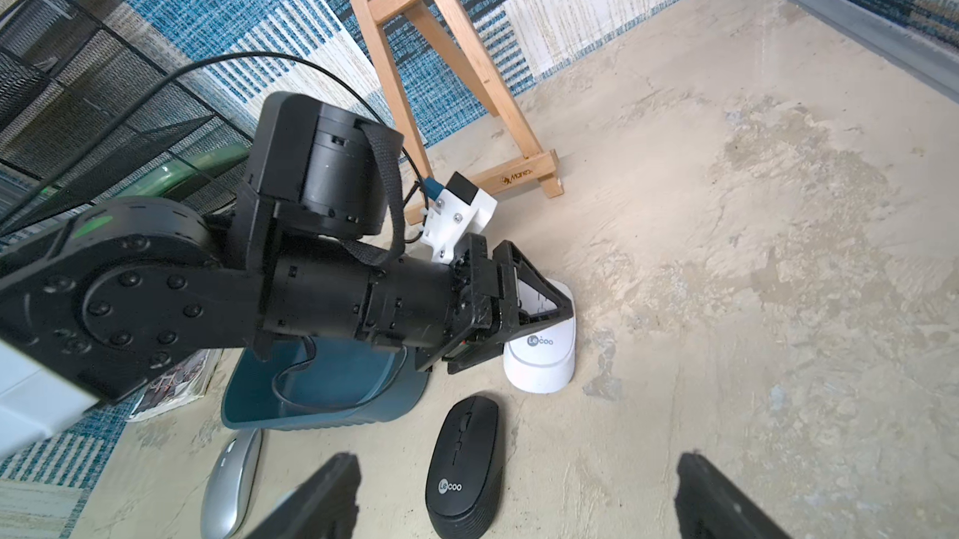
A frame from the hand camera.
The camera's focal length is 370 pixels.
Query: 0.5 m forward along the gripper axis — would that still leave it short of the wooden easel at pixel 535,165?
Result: no
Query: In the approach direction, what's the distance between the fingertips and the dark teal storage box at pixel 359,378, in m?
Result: I'd say 0.260 m.
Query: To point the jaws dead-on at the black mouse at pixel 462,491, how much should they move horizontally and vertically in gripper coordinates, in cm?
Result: In the gripper's own frame, pointing the fingers straight at the black mouse at pixel 462,491 calls for a shift of 4.2 cm to the left and 17.3 cm down.
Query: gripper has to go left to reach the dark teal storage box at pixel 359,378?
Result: yes
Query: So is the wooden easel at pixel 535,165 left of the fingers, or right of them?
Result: Right, that's it.
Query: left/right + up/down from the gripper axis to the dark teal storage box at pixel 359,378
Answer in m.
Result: Go 0.181 m to the left and 0.206 m down.
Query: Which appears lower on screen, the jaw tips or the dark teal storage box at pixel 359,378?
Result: The jaw tips are lower in the image.
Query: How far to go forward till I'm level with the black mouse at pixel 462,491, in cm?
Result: That'd be 11.3 cm.
